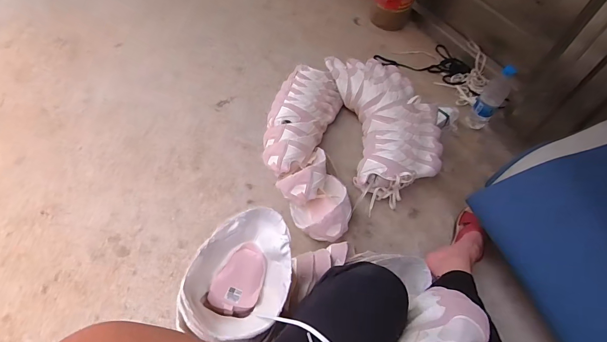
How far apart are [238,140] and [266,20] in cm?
59.9

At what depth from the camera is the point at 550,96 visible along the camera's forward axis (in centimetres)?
101.2

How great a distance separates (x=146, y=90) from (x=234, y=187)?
0.517 meters

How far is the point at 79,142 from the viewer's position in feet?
3.477

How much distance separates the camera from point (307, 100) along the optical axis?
101.4 cm

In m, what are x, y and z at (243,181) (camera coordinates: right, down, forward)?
(-0.172, 0.032, 0.990)

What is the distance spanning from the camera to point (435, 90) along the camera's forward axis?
1260mm

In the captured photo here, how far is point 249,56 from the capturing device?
126.9 centimetres

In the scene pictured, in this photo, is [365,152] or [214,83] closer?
[365,152]

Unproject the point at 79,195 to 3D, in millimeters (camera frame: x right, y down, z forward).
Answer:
(-631, 69, 968)

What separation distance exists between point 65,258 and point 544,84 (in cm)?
141.2

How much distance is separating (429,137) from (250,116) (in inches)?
22.84

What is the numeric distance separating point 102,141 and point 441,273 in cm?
103.0

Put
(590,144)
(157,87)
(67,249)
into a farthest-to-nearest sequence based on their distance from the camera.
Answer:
(157,87) → (67,249) → (590,144)

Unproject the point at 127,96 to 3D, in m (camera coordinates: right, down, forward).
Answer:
(-0.592, -0.250, 1.157)

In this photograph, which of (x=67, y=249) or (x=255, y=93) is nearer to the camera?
(x=67, y=249)

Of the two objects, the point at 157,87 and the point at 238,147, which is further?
the point at 157,87

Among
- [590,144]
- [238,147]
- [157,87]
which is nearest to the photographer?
[590,144]

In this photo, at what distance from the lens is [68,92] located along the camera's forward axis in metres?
1.165

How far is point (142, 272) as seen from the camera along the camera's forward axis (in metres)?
0.863

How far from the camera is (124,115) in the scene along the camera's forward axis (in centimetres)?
111.0

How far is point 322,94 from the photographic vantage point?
3.448 ft

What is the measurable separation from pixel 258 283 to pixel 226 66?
0.906 metres
